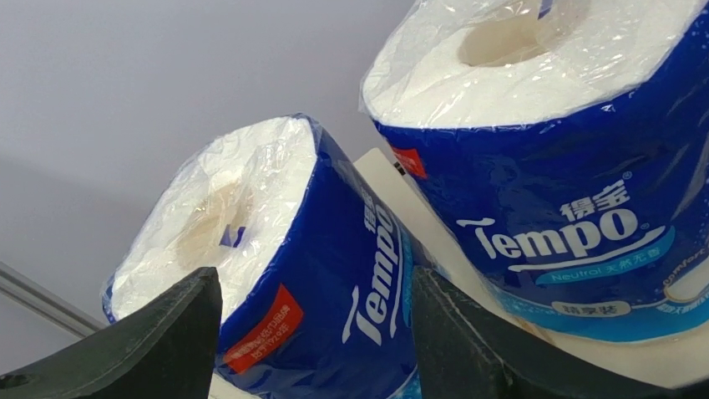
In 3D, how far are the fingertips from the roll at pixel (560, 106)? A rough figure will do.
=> ~8 centimeters
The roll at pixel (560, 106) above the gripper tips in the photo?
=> yes
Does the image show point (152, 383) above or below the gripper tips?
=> below
